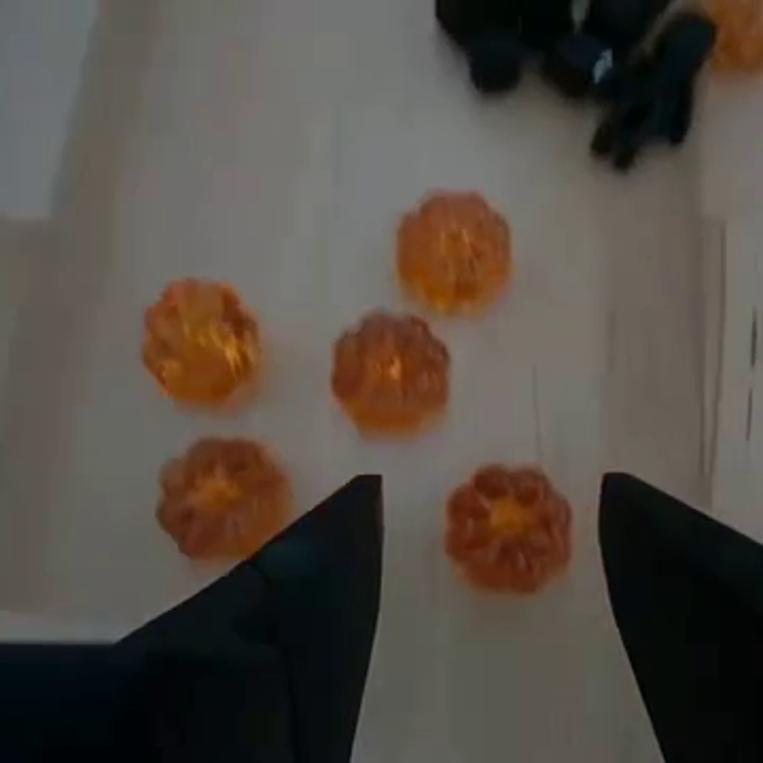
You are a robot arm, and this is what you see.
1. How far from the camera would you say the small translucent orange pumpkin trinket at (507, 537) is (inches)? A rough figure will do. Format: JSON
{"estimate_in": 5}
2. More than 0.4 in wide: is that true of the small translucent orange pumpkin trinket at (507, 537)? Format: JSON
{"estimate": true}
